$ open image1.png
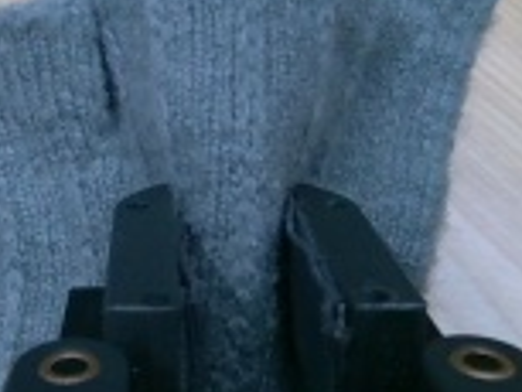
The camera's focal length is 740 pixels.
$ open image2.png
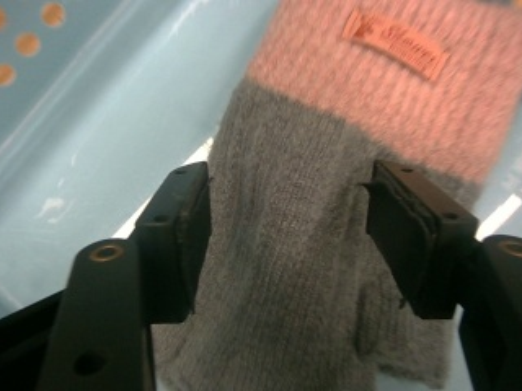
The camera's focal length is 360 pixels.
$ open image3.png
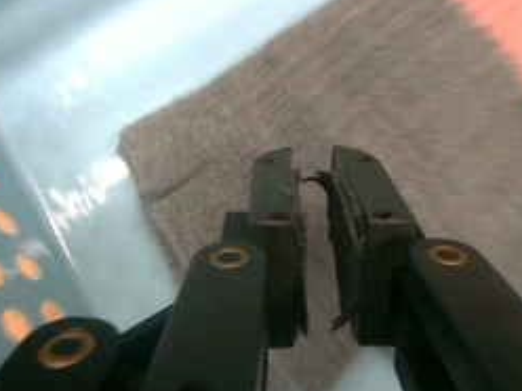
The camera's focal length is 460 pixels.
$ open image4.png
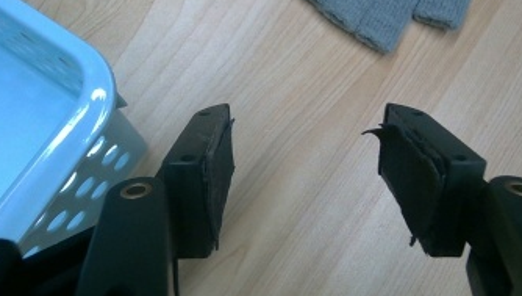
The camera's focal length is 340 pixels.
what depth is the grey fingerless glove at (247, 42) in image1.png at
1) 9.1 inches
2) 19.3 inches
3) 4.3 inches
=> 3
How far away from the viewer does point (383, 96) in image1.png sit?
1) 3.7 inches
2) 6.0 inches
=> 2
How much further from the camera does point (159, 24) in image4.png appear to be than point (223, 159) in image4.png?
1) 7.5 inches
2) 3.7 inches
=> 2
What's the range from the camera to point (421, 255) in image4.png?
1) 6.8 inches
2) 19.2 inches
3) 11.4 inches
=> 1
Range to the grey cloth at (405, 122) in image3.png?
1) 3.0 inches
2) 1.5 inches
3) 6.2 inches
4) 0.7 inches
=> 3
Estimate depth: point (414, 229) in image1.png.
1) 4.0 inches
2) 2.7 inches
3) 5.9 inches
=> 3
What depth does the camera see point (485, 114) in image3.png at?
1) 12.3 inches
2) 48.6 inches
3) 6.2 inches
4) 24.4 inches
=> 3
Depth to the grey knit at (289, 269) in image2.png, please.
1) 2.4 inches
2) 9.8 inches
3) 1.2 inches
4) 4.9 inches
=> 4
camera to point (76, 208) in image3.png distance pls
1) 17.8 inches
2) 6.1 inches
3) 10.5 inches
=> 2
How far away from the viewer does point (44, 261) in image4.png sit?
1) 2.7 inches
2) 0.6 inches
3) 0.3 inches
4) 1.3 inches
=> 1
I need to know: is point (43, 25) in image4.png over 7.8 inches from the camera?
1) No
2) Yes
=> 1
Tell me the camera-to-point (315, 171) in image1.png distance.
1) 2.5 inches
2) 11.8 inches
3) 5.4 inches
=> 3
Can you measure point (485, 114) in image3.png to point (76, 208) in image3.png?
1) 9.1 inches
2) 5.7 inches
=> 2
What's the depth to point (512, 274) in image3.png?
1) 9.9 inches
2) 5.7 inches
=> 2
